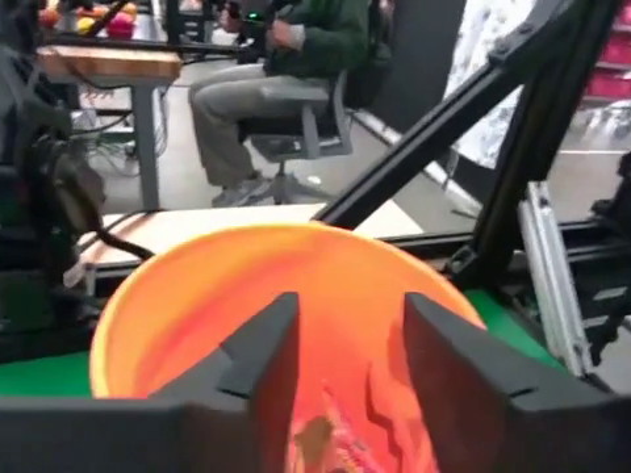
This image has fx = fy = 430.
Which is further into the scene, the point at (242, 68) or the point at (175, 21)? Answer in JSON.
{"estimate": "point at (242, 68)"}
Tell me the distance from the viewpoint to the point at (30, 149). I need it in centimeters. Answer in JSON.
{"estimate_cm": 20.5}
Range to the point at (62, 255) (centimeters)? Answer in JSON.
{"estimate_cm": 25.9}
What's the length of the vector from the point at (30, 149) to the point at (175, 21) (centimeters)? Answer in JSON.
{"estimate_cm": 125.7}
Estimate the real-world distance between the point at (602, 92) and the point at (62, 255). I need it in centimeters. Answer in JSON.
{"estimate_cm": 434.2}
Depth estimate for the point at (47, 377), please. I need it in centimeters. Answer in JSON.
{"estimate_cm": 25.7}
